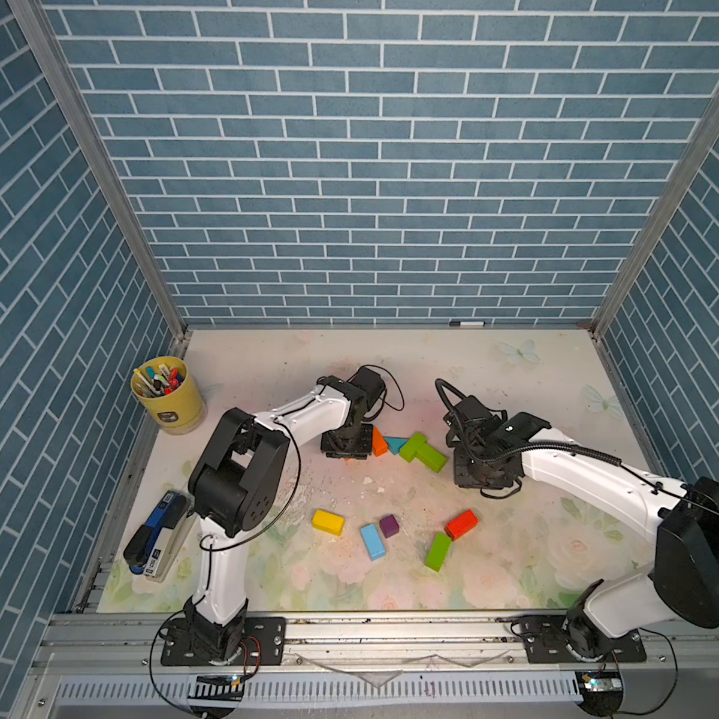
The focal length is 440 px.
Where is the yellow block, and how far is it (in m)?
(332, 523), 0.871 m
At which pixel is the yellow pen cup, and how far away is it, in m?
(164, 385), 0.982 m
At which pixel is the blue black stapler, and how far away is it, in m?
(151, 550), 0.813 m
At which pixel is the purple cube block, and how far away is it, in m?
(389, 526), 0.865 m
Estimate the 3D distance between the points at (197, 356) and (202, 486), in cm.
71.9
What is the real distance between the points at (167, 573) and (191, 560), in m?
0.045
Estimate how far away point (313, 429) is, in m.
0.623
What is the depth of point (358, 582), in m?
0.816
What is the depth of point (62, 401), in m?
0.805
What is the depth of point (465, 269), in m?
1.127
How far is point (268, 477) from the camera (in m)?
0.526
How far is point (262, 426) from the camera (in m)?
0.559
